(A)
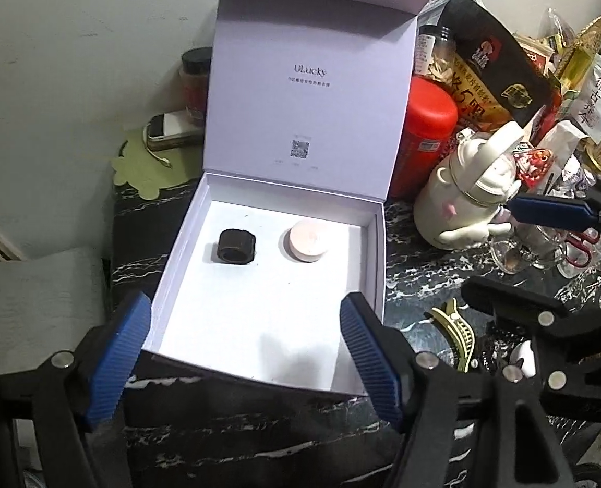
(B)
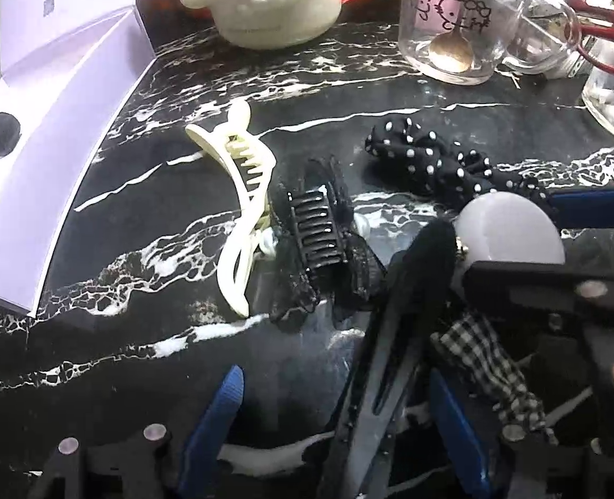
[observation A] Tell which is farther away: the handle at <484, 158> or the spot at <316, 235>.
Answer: The spot at <316, 235>.
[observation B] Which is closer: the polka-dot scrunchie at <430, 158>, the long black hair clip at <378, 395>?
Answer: The long black hair clip.
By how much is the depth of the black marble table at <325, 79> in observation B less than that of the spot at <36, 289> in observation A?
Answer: 38.0 cm.
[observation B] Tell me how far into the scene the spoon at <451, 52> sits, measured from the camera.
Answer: 16.2 cm.
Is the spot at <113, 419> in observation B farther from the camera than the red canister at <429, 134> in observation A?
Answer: No.
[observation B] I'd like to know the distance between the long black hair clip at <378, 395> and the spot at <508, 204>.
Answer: 8.7 cm.
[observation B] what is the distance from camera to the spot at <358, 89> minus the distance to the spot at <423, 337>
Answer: 8.9 cm.
